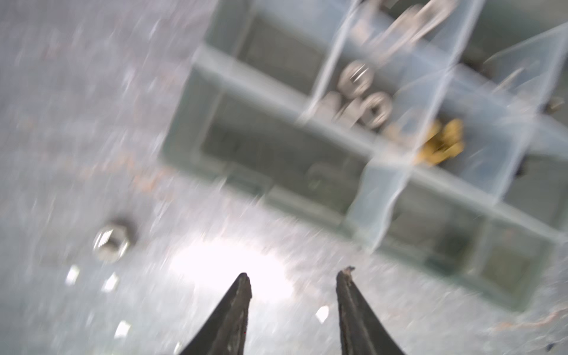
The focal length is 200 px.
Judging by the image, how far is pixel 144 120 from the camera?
0.540ft

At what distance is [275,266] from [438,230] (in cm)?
16.4

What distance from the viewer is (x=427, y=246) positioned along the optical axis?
0.201 meters

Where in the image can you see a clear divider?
(436, 101)

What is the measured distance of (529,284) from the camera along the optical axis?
163 millimetres

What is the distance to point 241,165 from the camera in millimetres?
174

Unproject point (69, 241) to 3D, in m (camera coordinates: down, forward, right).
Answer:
(0.055, 0.165, -0.183)

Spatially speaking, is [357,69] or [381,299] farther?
[381,299]

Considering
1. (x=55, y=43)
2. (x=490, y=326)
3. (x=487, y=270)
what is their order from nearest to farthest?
(x=55, y=43) → (x=487, y=270) → (x=490, y=326)

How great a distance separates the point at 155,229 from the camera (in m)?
0.172

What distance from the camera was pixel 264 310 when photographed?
18.9 centimetres

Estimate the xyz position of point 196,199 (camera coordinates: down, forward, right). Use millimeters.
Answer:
(23, 174, -82)

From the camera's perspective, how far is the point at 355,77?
0.173 meters

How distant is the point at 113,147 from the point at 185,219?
0.079 metres

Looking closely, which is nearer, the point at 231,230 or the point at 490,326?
the point at 231,230

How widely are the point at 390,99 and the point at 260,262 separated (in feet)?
0.597

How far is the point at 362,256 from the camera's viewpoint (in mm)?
195

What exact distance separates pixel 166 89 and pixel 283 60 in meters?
0.099
